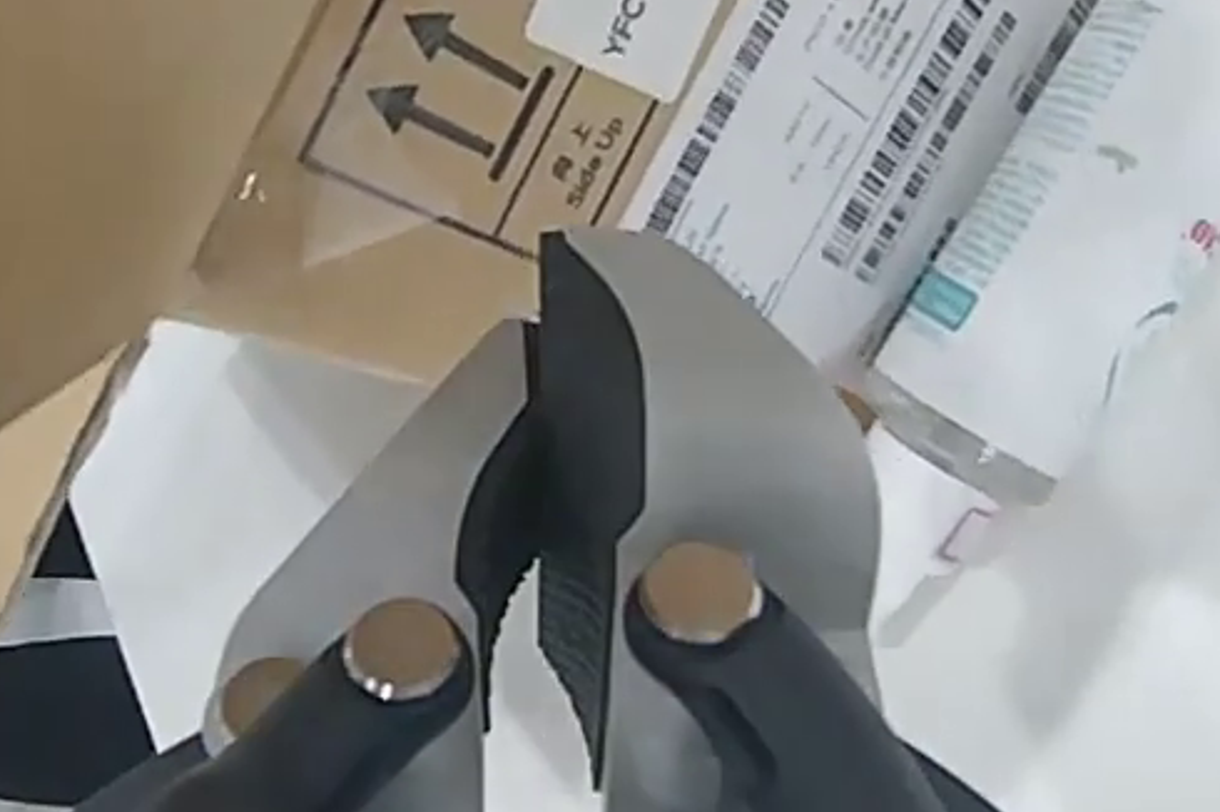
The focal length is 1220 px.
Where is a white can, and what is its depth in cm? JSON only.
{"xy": [1191, 70], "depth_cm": 20.5}
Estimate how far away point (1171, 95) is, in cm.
20.6
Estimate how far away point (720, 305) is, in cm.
10.4
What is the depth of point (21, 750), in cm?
107.2
